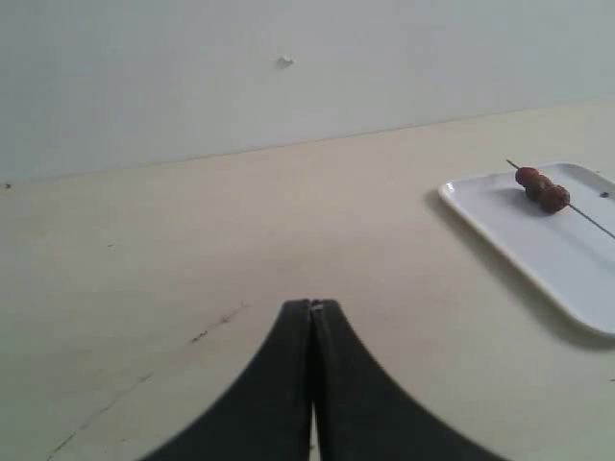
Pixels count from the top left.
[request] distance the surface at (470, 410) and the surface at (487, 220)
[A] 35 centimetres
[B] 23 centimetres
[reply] B
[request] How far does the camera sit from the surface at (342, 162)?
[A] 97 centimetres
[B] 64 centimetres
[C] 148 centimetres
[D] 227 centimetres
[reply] B
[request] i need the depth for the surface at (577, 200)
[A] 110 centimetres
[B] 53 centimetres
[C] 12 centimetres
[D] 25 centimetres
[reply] B
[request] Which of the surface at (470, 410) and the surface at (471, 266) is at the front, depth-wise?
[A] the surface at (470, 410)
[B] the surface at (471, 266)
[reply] A
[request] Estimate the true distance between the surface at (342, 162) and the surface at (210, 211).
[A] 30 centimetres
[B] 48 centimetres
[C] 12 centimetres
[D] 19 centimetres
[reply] D
